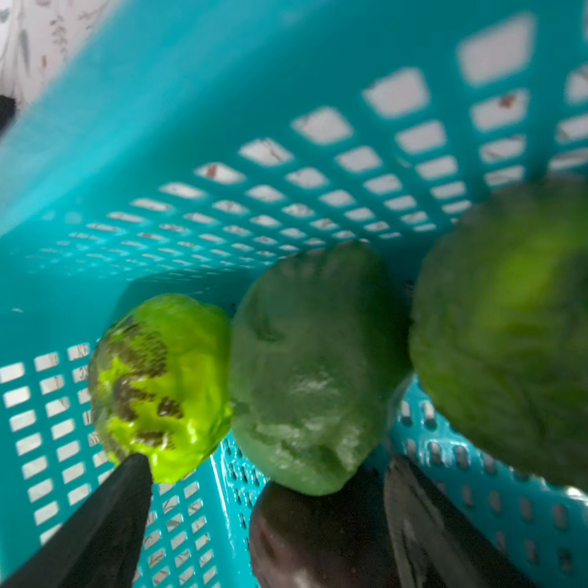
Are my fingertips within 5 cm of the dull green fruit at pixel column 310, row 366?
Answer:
yes
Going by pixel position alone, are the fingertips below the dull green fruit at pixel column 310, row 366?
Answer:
yes
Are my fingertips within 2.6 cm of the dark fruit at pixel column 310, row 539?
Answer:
no
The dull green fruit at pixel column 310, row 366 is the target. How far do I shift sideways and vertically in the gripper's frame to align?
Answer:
right by 1.1 cm, up by 2.9 cm
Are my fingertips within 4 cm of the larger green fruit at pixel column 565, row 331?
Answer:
no
